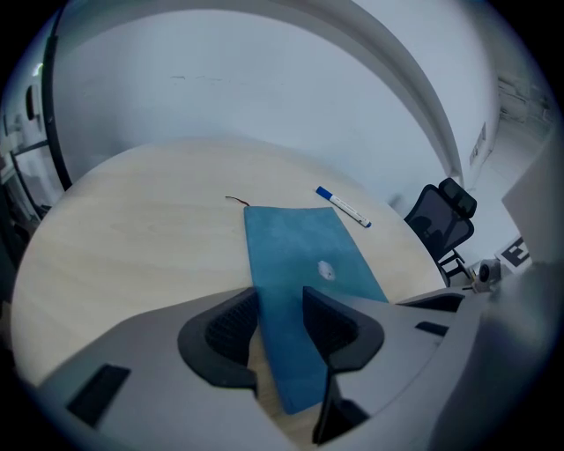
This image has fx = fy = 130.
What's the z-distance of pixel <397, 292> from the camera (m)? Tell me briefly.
Somewhere near 0.163 meters.

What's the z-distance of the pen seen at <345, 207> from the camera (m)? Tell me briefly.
Somewhere near 0.283 meters.

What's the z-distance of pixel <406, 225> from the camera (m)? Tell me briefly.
Somewhere near 0.430 meters.

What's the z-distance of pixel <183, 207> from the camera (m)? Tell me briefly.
Somewhere near 0.159 meters.

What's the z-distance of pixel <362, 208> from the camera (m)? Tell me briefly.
Somewhere near 0.353 meters.

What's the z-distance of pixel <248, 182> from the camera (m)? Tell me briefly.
Somewhere near 0.252 meters.

